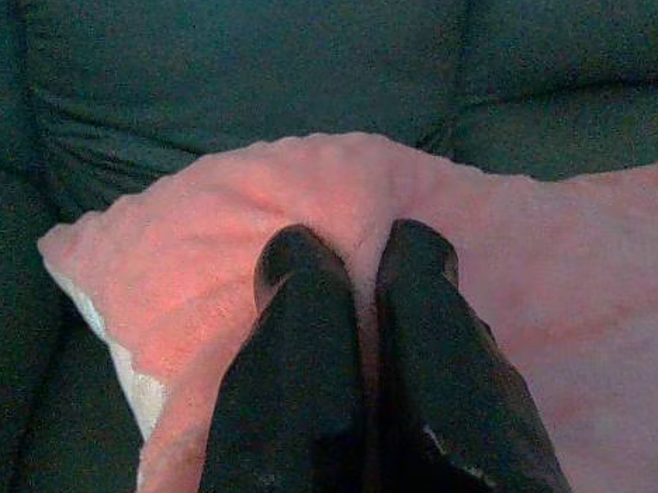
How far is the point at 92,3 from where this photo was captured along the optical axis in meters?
0.492

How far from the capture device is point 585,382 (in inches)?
4.36

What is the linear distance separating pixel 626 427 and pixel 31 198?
58.6 cm

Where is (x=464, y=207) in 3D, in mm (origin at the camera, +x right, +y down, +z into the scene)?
(35, -10, 147)

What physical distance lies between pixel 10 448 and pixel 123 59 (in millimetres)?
339

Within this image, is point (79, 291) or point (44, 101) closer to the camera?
point (79, 291)

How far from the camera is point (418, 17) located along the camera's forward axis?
23.21 inches

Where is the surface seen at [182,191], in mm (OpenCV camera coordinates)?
(-41, -15, 156)

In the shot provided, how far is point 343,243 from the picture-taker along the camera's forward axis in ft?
0.331

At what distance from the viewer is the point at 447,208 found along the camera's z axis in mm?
145

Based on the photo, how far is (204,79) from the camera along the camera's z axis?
1.732 ft

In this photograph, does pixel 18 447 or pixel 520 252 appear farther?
pixel 18 447

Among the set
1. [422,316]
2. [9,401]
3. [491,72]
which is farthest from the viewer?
[491,72]

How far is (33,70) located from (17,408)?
0.315 metres

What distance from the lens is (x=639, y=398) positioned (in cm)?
10.9

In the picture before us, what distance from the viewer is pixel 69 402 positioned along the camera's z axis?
0.495 m

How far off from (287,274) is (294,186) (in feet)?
0.159

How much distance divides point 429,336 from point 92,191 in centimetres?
54.9

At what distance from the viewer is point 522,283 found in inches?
5.22

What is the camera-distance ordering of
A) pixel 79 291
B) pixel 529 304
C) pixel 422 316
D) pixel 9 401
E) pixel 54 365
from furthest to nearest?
pixel 54 365, pixel 9 401, pixel 79 291, pixel 529 304, pixel 422 316

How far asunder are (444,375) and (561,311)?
0.077 m

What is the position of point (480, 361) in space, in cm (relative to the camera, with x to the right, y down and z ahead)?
(1.7, 1.3, 6.5)

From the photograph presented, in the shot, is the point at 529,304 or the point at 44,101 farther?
the point at 44,101
